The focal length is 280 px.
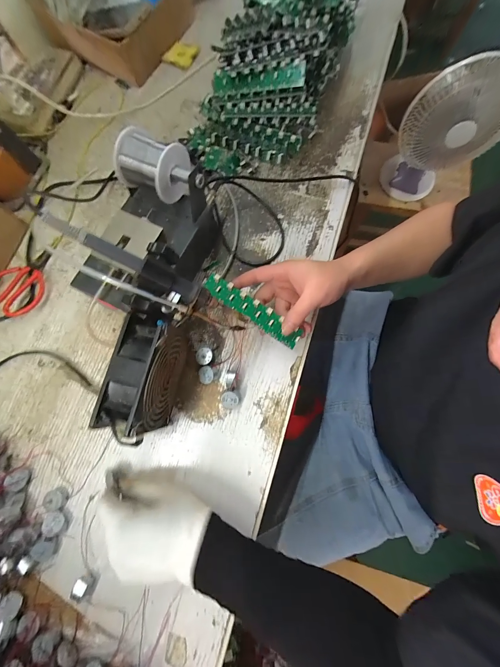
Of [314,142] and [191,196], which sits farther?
[314,142]

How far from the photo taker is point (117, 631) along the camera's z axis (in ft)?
1.02

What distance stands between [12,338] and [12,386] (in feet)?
0.23

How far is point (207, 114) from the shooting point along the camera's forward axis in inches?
17.48

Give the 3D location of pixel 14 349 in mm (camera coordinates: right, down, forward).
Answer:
(-344, 23, 404)

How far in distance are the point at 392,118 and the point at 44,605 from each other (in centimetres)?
145.8

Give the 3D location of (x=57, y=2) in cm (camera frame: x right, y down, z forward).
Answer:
(-34.6, -59.4, 49.7)

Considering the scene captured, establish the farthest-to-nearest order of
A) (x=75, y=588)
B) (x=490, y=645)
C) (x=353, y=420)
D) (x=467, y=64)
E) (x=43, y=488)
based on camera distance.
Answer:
(x=467, y=64) → (x=353, y=420) → (x=43, y=488) → (x=75, y=588) → (x=490, y=645)

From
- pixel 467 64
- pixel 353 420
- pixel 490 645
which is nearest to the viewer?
pixel 490 645

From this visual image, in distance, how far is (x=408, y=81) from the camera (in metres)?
0.93

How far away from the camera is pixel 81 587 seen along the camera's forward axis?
30.9cm

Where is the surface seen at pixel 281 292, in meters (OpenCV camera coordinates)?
(0.041, -0.055, 0.366)

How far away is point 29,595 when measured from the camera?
31.3 centimetres

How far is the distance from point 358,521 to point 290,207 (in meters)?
0.49

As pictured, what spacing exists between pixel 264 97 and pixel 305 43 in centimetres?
7.7

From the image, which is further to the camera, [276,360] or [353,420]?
[353,420]

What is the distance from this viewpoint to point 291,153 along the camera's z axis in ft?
1.44

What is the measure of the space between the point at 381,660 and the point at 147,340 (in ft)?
1.26

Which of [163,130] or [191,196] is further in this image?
[163,130]

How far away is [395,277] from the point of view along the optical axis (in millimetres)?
395

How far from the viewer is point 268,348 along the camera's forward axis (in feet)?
1.27

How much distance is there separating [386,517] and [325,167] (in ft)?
1.83

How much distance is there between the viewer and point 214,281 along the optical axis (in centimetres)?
35.2
